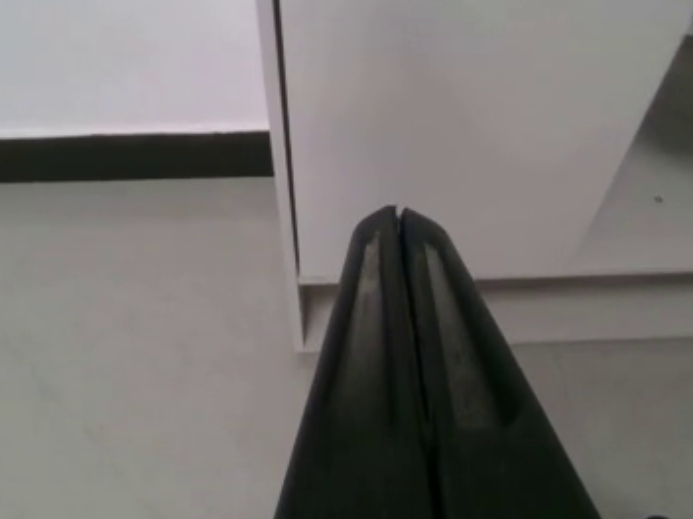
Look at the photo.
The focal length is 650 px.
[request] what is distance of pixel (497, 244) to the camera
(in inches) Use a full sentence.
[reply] Along the camera's viewing axis, pixel (497, 244) is 22.1in out.
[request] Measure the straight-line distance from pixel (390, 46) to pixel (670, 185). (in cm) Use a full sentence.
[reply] Taking depth into account, pixel (390, 46) and pixel (670, 185) are 40.6cm apart.
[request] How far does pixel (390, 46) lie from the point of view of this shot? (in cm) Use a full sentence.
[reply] Looking through the camera, pixel (390, 46) is about 39.7cm away.
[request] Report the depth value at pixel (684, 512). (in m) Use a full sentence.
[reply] Along the camera's viewing axis, pixel (684, 512) is 0.620m out.
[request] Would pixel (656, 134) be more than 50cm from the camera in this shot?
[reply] yes
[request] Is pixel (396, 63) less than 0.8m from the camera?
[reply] yes
